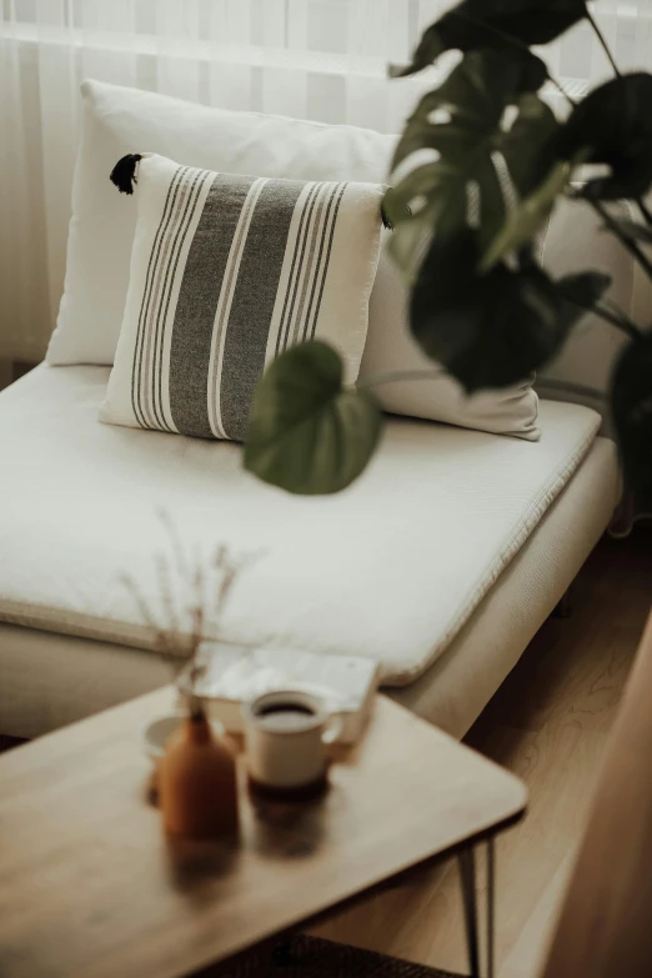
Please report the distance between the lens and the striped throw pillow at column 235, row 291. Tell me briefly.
About 2.90 m from the camera.

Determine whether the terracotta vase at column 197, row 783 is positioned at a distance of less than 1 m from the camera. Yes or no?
No

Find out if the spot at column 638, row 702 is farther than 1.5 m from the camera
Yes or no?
Yes

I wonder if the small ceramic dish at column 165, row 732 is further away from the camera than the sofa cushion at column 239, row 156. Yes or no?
No

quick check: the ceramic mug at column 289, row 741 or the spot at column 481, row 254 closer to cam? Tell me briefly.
Closer: the spot at column 481, row 254

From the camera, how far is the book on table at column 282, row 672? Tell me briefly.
Maybe 2.24 m.

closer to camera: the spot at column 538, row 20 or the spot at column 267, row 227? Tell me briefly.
I'd say the spot at column 538, row 20.

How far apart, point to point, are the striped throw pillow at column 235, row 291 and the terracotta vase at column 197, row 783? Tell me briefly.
Just about 1.07 m.

